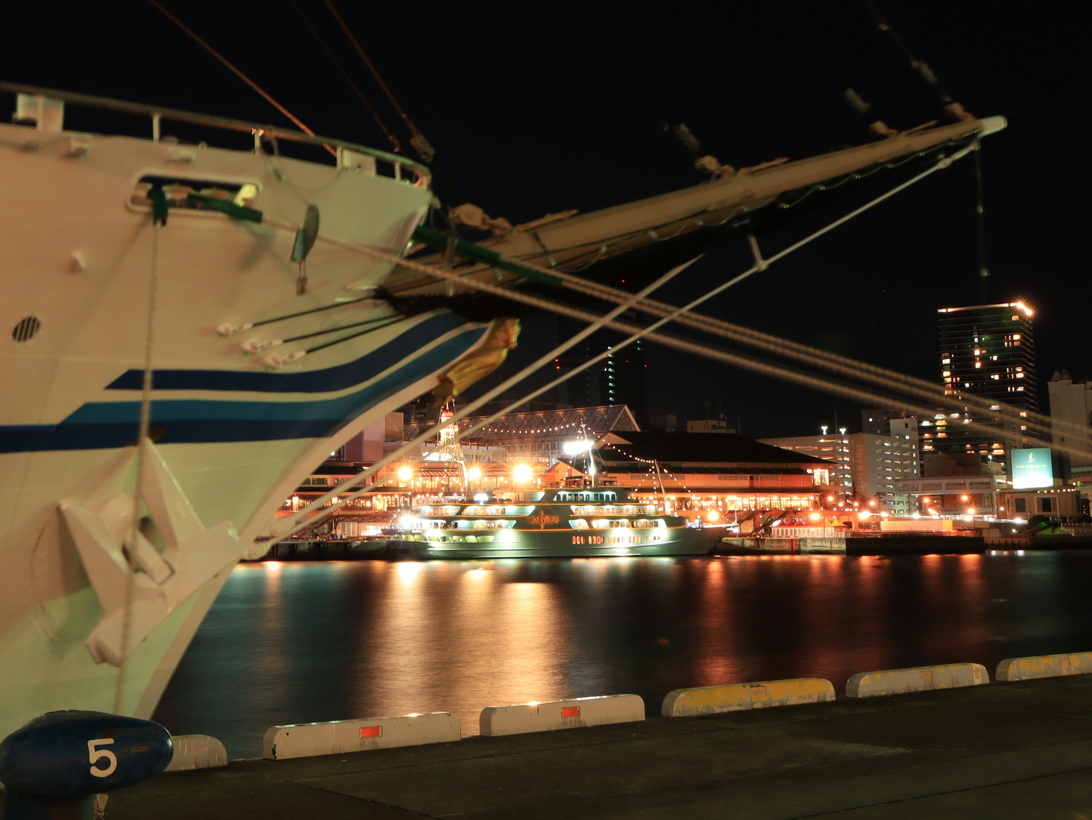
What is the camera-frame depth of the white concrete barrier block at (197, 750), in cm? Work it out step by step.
Edge pixels: (166, 767), (228, 762)
Physical span across the view ≈ 39.9 cm
Apparent span = √((228 − 166)² + (767 − 762)²) = 62 px
Focal length ≈ 1170 px
Distance = focal length × physical span / apparent span = 1170 × 39.9 / 62 = 753.0 cm
